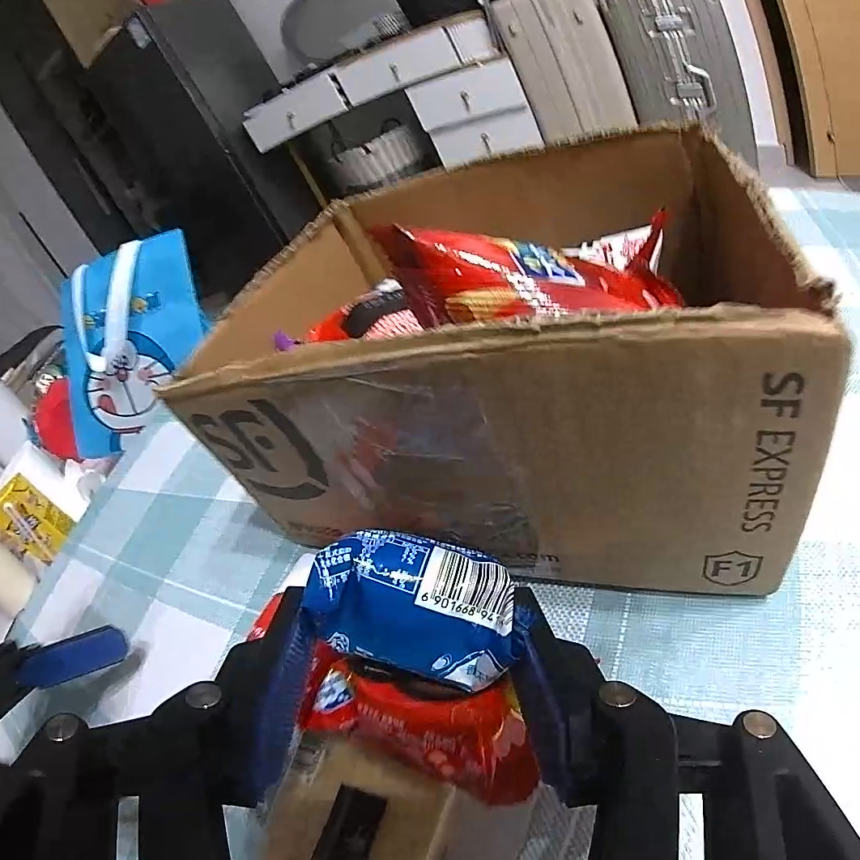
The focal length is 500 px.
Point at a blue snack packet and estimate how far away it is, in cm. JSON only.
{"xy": [427, 607], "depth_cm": 11.6}
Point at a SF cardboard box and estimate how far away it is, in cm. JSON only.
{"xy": [629, 450], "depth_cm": 10.7}
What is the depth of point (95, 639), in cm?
21.8
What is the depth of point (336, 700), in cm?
13.2
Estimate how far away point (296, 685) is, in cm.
9.7
